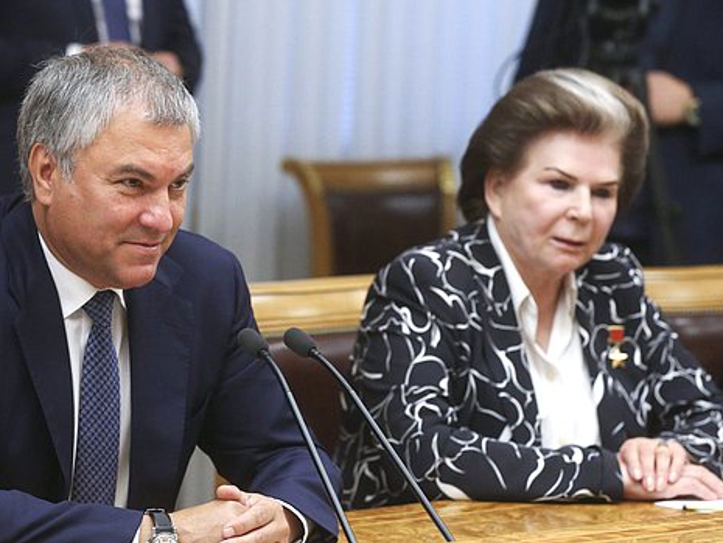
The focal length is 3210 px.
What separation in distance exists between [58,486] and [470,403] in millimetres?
1331

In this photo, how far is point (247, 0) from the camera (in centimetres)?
1017

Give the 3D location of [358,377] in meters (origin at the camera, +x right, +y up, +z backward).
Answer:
(-0.01, -0.19, -5.88)

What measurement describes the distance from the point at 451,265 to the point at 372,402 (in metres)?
0.35

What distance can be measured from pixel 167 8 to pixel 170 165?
4256 millimetres

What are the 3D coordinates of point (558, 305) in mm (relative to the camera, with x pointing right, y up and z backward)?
(385, -67, -6254)

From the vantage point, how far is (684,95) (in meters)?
8.80

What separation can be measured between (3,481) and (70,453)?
109 millimetres

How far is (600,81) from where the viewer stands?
6208 mm

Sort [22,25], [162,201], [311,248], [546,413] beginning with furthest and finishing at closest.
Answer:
1. [311,248]
2. [22,25]
3. [546,413]
4. [162,201]

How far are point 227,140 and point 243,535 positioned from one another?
6.00m

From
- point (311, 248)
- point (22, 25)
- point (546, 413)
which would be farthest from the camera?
point (311, 248)

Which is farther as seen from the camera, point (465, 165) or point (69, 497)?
point (465, 165)

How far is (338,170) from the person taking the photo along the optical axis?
994 cm

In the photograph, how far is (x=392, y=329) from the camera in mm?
5831

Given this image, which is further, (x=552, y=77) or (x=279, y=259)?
(x=279, y=259)

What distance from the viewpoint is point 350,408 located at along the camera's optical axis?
19.7 feet

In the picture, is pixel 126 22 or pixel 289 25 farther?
pixel 289 25

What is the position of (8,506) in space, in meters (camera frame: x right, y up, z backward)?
(-0.47, -0.31, -4.27)

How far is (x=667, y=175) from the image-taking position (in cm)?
910

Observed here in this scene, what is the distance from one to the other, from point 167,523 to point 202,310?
0.82 m

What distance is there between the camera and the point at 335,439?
6291mm

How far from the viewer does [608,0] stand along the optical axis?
830cm
